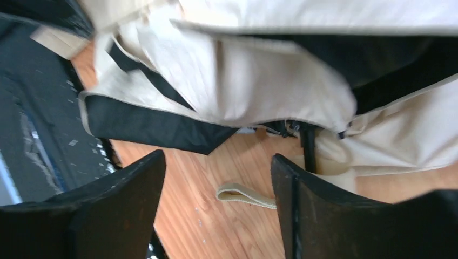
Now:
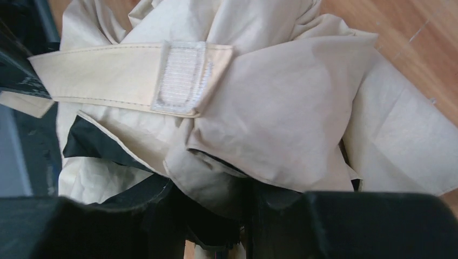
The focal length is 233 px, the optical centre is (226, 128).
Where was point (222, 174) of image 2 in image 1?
moved
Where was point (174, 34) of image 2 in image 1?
out of view
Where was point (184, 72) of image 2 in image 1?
out of view
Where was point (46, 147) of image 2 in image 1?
[20, 96]
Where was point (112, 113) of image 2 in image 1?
[147, 17]
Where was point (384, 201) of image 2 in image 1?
on the gripper
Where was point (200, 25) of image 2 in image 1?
out of view
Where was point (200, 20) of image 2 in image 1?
out of view
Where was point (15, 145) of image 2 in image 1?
out of view
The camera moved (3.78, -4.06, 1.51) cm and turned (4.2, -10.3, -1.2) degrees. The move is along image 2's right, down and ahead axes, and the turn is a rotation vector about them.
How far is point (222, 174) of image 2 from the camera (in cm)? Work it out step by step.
Match in image 1: it moved, so can't triangulate
Depth by eye ≈ 8.8 cm
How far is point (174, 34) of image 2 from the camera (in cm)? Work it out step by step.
Match in image 1: out of view, so can't triangulate
Depth by eye ≈ 10.0 cm
